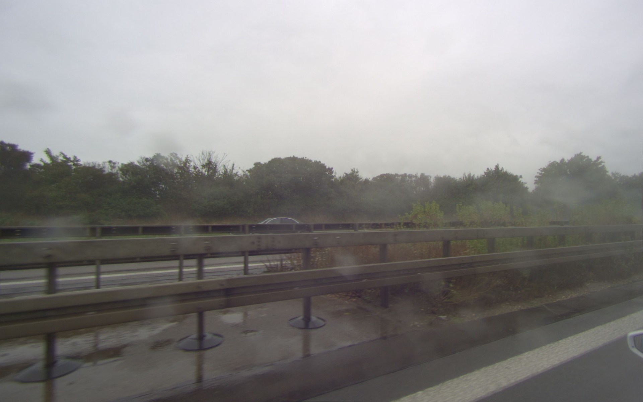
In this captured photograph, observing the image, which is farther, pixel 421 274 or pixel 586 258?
pixel 586 258

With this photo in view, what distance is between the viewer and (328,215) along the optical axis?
33.3 m

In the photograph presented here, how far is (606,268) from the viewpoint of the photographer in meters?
8.00

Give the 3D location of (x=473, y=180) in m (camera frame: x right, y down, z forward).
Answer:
(20.66, -3.07, 45.66)

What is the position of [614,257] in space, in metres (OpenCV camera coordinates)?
(7.42, 1.32, 8.42)

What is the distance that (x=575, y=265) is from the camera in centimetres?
793

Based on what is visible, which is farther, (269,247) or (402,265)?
(402,265)

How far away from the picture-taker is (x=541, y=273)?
717 centimetres

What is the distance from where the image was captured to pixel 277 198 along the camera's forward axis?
31207mm

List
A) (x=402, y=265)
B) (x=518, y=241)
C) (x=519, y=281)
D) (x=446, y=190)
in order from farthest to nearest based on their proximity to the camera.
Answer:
1. (x=446, y=190)
2. (x=518, y=241)
3. (x=519, y=281)
4. (x=402, y=265)

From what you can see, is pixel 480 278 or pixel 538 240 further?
pixel 538 240

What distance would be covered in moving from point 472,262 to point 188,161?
2933 centimetres

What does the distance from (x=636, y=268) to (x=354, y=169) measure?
32073 mm

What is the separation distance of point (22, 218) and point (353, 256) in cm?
2451

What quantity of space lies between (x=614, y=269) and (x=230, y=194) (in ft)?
84.6

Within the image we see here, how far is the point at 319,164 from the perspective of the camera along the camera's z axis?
3463 centimetres

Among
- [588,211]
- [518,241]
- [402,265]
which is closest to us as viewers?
[402,265]

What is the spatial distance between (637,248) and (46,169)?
32.8 meters

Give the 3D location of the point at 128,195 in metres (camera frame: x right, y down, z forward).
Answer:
(-14.94, -0.57, 25.13)

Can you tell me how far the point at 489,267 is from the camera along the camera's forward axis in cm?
569

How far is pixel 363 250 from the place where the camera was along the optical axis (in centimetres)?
620

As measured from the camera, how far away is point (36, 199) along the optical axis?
72.1 ft

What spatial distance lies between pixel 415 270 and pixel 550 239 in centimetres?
485
